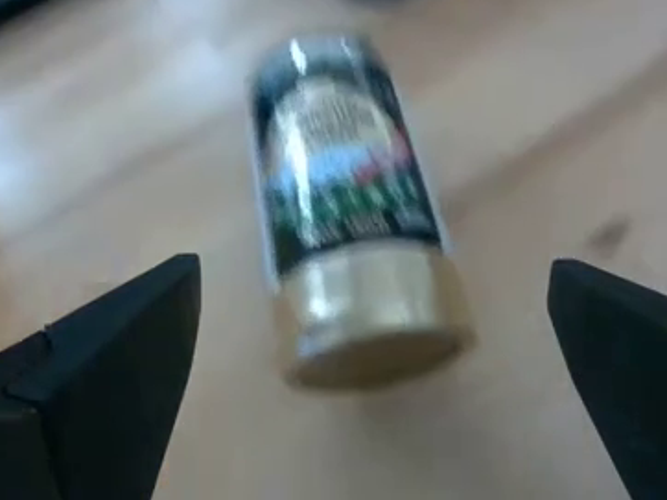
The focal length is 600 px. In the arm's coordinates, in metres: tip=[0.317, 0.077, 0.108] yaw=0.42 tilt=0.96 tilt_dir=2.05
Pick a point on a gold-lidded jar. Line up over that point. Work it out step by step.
Gold-lidded jar: at (367, 294)
Spot straight below the gripper: (381, 418)
Offset right in the picture ≈ -0.003 m
Offset up in the picture ≈ 0.019 m
Picture right, in the arm's axes = (cos(yaw), sin(yaw)) = (cos(0.42), sin(0.42)) = (0.913, 0.408)
Picture up, in the arm's axes = (-sin(yaw), cos(yaw)) = (-0.408, 0.913)
Move = offset right * picture right + offset up * picture up = -0.003 * (0.913, 0.408) + 0.019 * (-0.408, 0.913) = (-0.010, 0.016) m
Goal = tip + move = (0.317, 0.077) + (-0.010, 0.016) = (0.307, 0.093) m
Length of the move = sqrt((-0.010)^2 + 0.016^2) = 0.019 m
Already lined up (within 0.02 m)? 0.019 < 0.02, so yes
